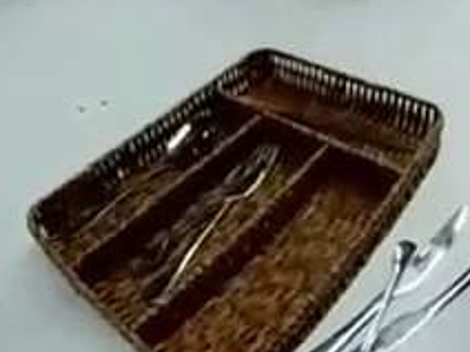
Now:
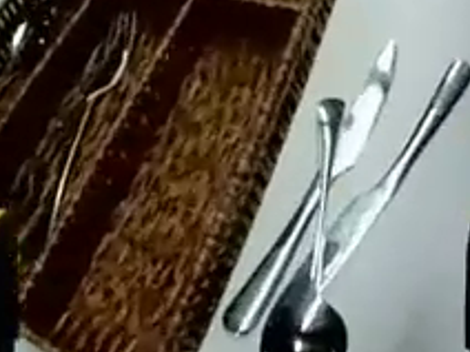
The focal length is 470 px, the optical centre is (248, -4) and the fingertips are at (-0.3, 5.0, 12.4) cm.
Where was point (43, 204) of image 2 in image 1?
[169, 263]
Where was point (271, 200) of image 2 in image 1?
[344, 302]
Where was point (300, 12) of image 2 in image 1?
[401, 174]
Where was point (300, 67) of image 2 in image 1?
[391, 214]
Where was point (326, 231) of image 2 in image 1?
[378, 331]
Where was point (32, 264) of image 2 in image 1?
[152, 301]
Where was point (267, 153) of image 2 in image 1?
[352, 268]
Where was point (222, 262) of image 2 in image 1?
[298, 332]
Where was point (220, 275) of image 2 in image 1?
[293, 342]
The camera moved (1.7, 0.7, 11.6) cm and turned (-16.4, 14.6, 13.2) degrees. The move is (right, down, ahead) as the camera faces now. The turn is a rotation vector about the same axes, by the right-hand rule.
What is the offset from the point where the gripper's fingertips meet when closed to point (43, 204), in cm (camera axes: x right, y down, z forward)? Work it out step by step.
In image 1: (169, 263)
Lens distortion: too large to triangulate
Estimated depth ≈ 27.3 cm
Right of the camera ≈ -13.9 cm
Down from the camera ≈ 14.1 cm
Offset = (right, down, depth) − fingertips = (-13.9, 14.1, 27.3) − (-0.3, 5.0, 12.4) = (-13.6, 9.1, 14.9) cm
Is that point where the fingertips would close? no
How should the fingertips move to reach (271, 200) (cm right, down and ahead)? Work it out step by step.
In image 1: (344, 302)
Lens distortion: too large to triangulate
Estimated depth ≈ 26.7 cm
Right of the camera ≈ 1.4 cm
Down from the camera ≈ 12.4 cm
Offset = (right, down, depth) − fingertips = (1.4, 12.4, 26.7) − (-0.3, 5.0, 12.4) = (1.7, 7.4, 14.3) cm
Is that point where the fingertips would close? no
